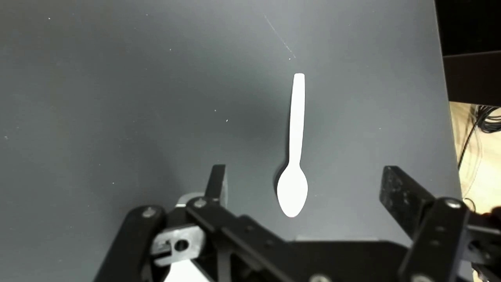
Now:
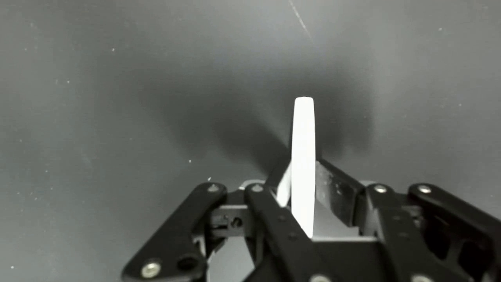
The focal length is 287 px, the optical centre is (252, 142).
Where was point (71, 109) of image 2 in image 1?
[147, 84]
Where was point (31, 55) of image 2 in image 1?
[124, 56]
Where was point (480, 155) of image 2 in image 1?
[384, 95]
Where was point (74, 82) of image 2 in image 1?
[148, 69]
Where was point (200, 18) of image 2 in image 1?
[217, 28]
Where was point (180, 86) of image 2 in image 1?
[208, 67]
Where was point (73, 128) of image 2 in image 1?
[148, 95]
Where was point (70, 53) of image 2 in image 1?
[146, 53]
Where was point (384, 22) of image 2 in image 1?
[319, 23]
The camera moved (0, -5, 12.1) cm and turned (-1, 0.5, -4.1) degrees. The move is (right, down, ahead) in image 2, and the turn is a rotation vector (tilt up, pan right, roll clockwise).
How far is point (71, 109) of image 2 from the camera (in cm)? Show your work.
In image 1: (147, 84)
Lens distortion: small
With the camera's turn undone = (147, 84) rotated by (1, -0.5, 4.1) degrees = (148, 71)
Parallax in x = 148 - 71 = 77 px
Pixels from centre = 148 - 252 = -104 px
Depth = (focal length * move right - pixels from centre * move ahead) / parallax = (287 * 0 - (-104) * 12.1) / 77 = (0 - (-1258.4)) / 77 = 1258.4 / 77 = 16.3 cm
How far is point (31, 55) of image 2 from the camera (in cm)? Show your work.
In image 1: (124, 56)
Lens distortion: small
With the camera's turn undone = (124, 56) rotated by (1, -0.5, 4.1) degrees = (127, 41)
Parallax in x = 127 - 31 = 96 px
Pixels from centre = 127 - 252 = -125 px
Depth = (focal length * move right - pixels from centre * move ahead) / parallax = (287 * 0 - (-125) * 12.1) / 96 = (0 - (-1512.5)) / 96 = 1512.5 / 96 = 15.8 cm
